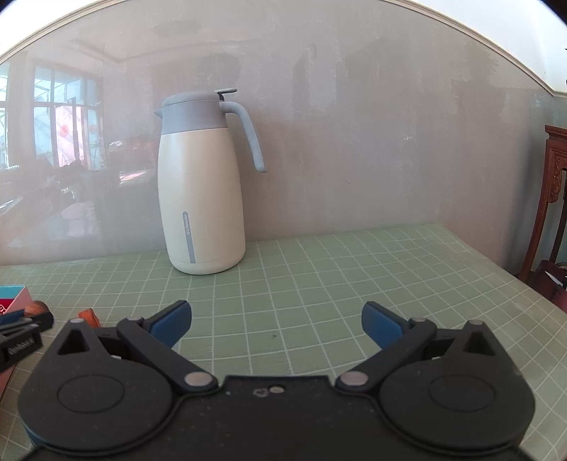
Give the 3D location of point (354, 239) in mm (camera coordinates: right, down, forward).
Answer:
(147, -3, 487)

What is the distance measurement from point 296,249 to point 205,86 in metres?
0.335

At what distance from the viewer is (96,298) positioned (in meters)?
0.322

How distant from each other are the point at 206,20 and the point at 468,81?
630 mm

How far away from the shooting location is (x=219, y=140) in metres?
0.338

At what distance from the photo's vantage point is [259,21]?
360mm

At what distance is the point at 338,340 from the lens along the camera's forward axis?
0.850 ft

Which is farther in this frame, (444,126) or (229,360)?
(444,126)

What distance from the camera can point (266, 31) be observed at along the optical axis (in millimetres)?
371

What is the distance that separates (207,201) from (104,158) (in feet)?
0.868

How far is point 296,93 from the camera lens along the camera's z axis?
0.426 meters

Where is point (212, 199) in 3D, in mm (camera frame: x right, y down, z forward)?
(-89, -58, 352)

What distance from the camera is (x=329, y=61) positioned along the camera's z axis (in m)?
0.408

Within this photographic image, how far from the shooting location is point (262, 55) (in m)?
0.389

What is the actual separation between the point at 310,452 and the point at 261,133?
47.1 cm

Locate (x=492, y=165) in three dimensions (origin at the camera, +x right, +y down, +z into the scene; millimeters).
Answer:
(615, -216, 546)

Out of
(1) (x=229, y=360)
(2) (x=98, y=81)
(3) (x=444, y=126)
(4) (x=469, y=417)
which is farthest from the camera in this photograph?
(3) (x=444, y=126)

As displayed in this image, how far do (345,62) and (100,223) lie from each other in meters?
0.582

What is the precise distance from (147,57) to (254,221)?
0.387 meters

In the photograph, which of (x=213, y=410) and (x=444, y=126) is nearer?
(x=213, y=410)

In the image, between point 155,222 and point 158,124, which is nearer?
point 158,124

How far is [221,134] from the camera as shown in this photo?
0.339 m

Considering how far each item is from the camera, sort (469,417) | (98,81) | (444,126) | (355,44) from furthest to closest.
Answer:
(444,126)
(355,44)
(98,81)
(469,417)
